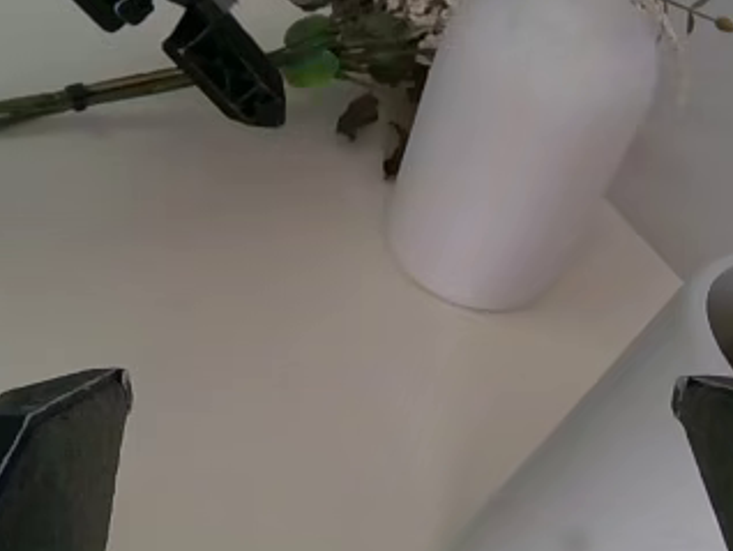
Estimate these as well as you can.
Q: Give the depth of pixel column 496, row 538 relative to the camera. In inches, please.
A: 9 in.
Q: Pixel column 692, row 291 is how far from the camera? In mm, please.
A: Maybe 190 mm.
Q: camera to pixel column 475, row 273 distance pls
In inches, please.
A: About 14 in.
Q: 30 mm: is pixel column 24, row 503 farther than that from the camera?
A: yes
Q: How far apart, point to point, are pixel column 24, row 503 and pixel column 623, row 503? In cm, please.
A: My estimate is 15 cm.
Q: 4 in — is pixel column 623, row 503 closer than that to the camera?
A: no
